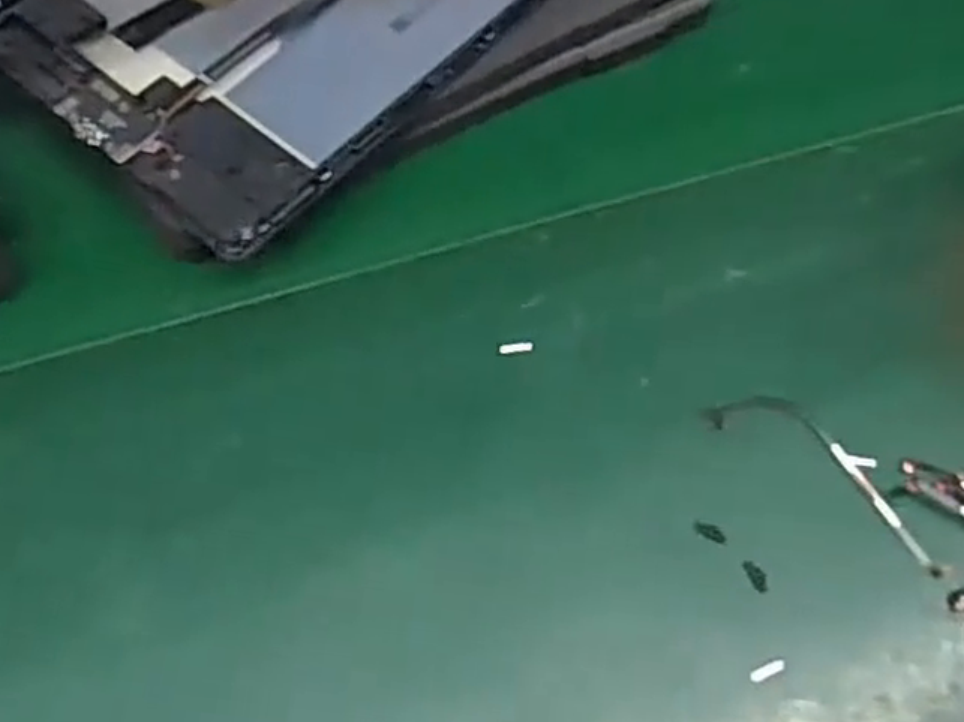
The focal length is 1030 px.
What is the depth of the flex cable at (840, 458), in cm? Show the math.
Opposite edges: (705, 409), (947, 573)
True size ≈ 9.6 cm
Size in the image = √((947 − 705)² + (573 − 409)²) = 292 px
Distance from the camera = focal length × true size ÷ size in the image = 1030 × 9.6 ÷ 292 = 33.9 cm
